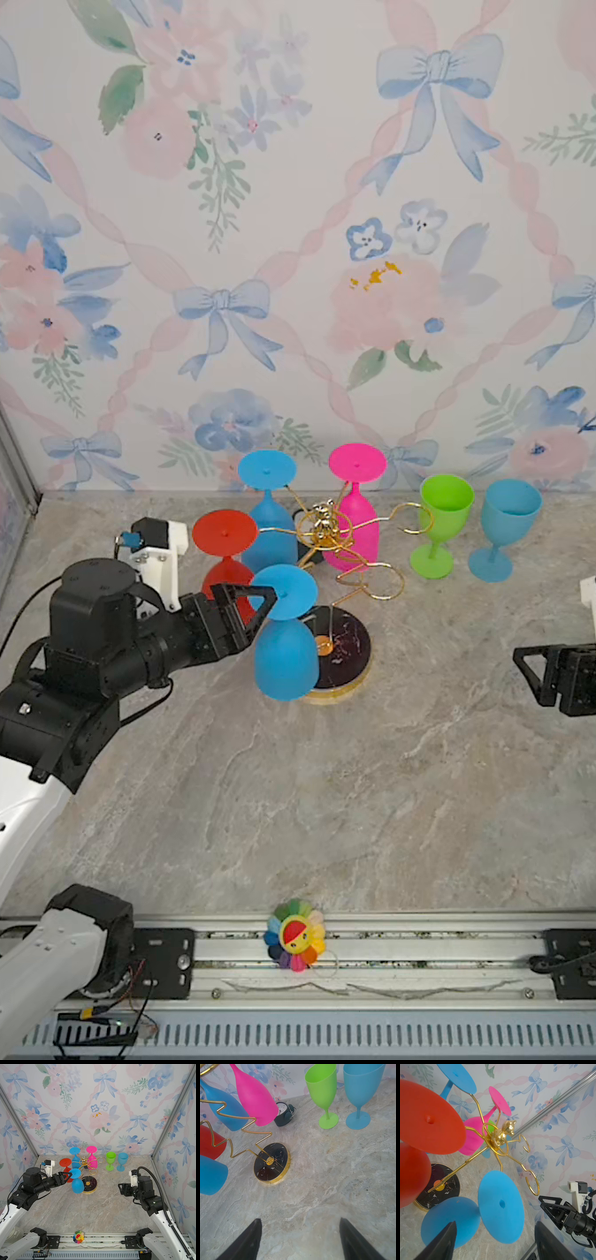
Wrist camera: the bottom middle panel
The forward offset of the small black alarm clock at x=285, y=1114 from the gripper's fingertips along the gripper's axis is 433 mm.
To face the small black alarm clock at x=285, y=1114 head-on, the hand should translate 58 mm to the left and 49 mm up.
